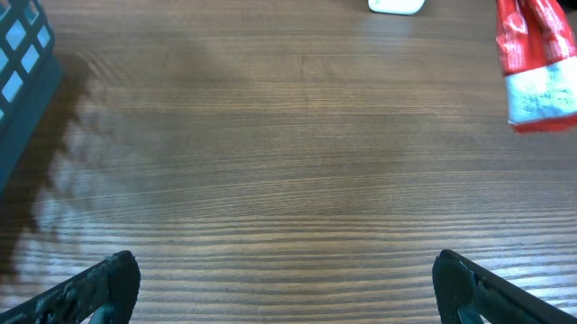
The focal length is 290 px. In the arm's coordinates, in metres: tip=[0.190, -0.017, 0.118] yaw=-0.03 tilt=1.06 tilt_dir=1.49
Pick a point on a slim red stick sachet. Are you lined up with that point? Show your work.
Slim red stick sachet: pixel (535, 37)
Spot straight below the gripper: (270, 317)
Gap right in the picture ≈ 0.116 m
Gap up in the picture ≈ 0.104 m
Picture right, in the arm's axes = (cos(yaw), sin(yaw)) = (cos(-0.03), sin(-0.03)) = (1.000, -0.030)
Picture up, in the arm's axes = (-sin(yaw), cos(yaw)) = (0.030, 1.000)
Move = gap right × picture right + gap up × picture up = 0.116 × (1.000, -0.030) + 0.104 × (0.030, 1.000) = (0.119, 0.101) m
Target = tip + move = (0.190, -0.017) + (0.119, 0.101) = (0.309, 0.084) m
Length of the move = √(0.119² + 0.101²) = 0.156 m
Lined up (within 0.02 m)? 0.156 ≥ 0.02, so no
